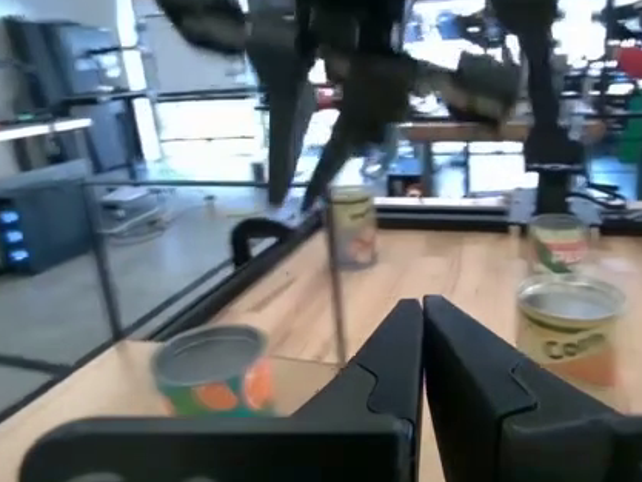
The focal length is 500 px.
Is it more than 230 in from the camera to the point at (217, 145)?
No.

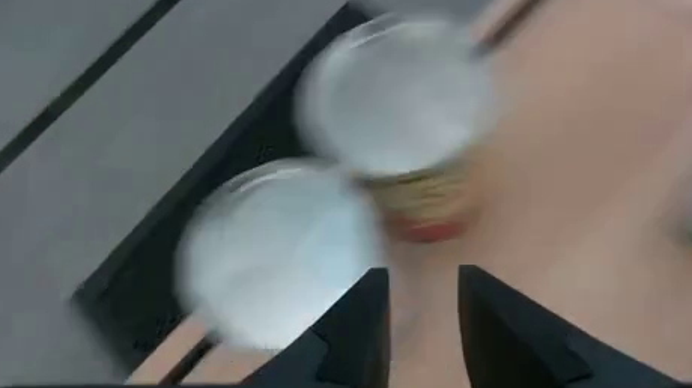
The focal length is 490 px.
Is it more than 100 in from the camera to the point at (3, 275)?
No.

